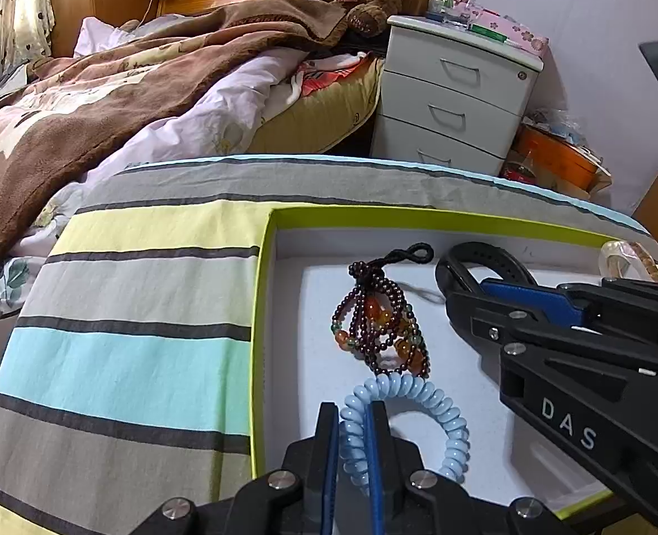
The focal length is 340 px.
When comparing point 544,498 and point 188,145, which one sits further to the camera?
point 188,145

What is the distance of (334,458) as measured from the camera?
0.089 m

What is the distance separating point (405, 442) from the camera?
0.306 feet

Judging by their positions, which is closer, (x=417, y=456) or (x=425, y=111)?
(x=417, y=456)

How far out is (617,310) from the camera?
106mm

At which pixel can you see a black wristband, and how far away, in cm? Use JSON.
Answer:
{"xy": [495, 261], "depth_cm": 18.6}

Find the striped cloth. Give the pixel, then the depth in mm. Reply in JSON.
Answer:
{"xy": [132, 331], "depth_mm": 149}

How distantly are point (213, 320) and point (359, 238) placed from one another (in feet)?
0.276

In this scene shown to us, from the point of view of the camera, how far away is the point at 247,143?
53.7 centimetres

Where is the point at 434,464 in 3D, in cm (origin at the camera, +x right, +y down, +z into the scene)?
(4.1, 7.6, 11.4)

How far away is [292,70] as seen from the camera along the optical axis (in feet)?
2.311

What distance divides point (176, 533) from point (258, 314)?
0.271 feet

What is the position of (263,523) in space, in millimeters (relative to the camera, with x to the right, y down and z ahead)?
(-15, 53, 57)

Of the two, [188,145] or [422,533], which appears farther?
[188,145]

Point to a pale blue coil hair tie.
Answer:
(445, 414)

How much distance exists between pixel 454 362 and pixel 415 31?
2.858 ft

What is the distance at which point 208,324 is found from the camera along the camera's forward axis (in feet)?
0.508

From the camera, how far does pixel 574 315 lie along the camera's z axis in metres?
0.116

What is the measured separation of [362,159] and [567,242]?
0.166m

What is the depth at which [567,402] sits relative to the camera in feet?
0.208
